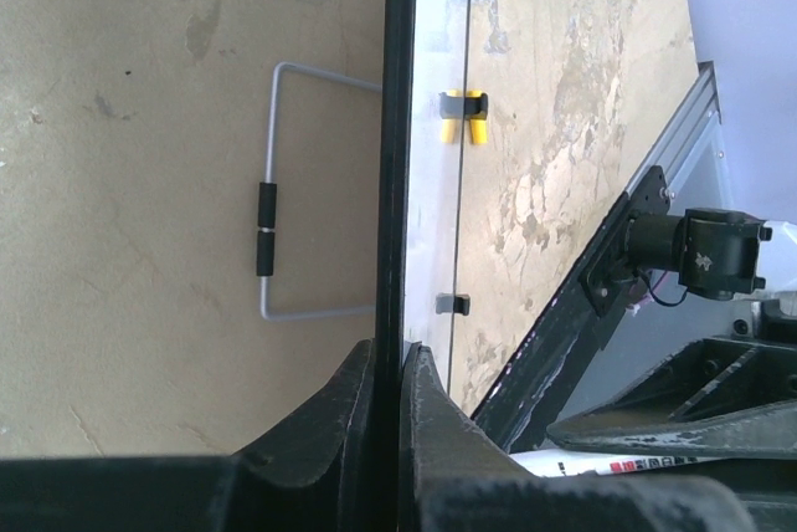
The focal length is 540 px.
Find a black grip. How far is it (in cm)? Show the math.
Location: (267, 188)
Edges: (267, 183), (267, 228)
Size in the image = 228 - 183 = 45 px
Physical size ≈ 2.6 cm
Distance from the camera = focal length × physical size / size in the image = 540 × 2.6 / 45 = 31.2 cm
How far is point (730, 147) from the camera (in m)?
0.793
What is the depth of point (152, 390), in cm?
28.9
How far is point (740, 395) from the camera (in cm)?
17.8
